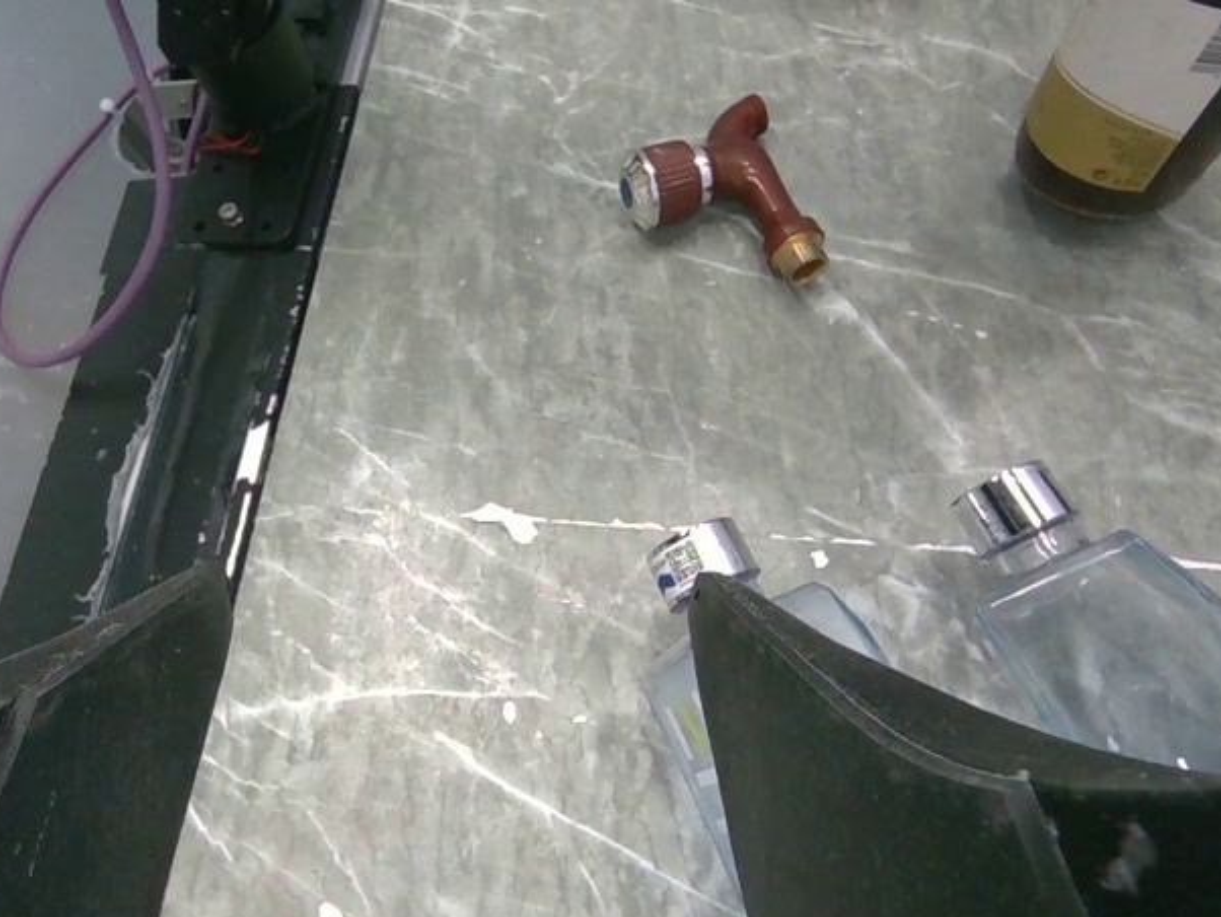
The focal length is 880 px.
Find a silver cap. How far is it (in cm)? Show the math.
Position in the image: (1019, 502)
Edge pixels: (996, 474), (1026, 535)
Apparent size = sqrt((1026 - 996)^2 + (535 - 474)^2) = 68 px
Actual size: about 2.2 cm
Distance from the camera = focal length * actual size / apparent size = 880 * 2.2 / 68 = 28.5 cm
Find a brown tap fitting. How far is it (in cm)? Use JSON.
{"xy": [678, 173], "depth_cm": 40.8}
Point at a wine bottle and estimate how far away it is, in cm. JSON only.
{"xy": [1169, 65], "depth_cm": 31.0}
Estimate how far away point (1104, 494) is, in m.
0.352
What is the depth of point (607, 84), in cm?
48.1
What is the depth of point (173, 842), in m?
0.123
